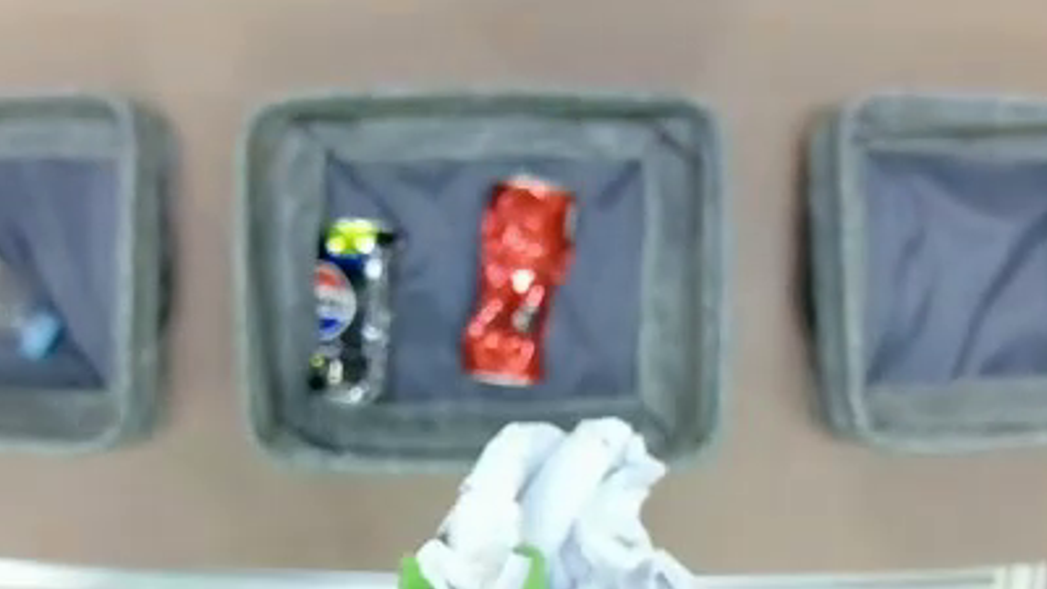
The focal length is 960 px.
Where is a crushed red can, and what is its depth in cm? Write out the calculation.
Pixel: (527, 223)
Endpoints: (505, 382), (536, 178)
Span in the image = sqrt((536 - 505)**2 + (382 - 178)**2) = 206 px
Actual span ~ 12.5 cm
Depth = focal length * actual span / span in the image = 960 * 12.5 / 206 = 58.3 cm
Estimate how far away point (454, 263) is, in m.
0.617
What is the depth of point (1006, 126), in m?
0.556
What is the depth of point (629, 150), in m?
0.599
